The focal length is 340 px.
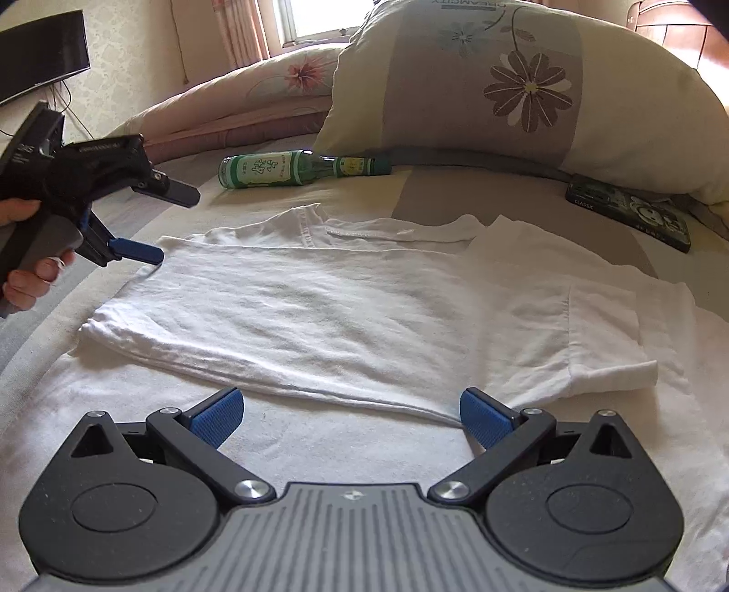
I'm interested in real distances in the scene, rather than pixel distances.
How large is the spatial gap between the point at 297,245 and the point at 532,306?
0.632 ft

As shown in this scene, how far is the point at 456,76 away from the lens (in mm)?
320

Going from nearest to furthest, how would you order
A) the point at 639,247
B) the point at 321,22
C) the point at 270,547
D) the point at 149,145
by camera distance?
the point at 270,547
the point at 639,247
the point at 149,145
the point at 321,22

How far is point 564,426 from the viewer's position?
0.079m

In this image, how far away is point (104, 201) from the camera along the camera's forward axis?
64.9 cm

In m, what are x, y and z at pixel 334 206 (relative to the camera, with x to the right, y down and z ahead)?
(-0.018, -0.109, 0.338)

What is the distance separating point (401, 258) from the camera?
0.784 ft

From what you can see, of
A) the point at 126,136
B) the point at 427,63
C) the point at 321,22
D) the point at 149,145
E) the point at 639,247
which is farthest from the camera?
the point at 321,22

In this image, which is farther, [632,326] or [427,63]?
[427,63]

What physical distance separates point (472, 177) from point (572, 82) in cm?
18.5

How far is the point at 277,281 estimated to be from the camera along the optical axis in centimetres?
24.6

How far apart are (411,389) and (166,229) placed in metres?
0.377

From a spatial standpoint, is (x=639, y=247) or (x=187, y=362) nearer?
(x=187, y=362)

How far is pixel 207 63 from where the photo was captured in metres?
1.894

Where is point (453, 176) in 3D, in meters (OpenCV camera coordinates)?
(0.119, -0.160, 0.365)

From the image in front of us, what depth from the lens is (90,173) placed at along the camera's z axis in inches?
6.70

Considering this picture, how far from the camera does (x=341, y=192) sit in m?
0.367

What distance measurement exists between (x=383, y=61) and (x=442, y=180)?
18.9cm

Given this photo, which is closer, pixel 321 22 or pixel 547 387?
pixel 547 387

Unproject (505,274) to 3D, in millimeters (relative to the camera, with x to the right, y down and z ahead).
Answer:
(101, -25, 207)

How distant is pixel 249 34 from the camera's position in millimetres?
1697

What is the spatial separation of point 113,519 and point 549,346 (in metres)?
0.187

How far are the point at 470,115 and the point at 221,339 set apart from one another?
361mm
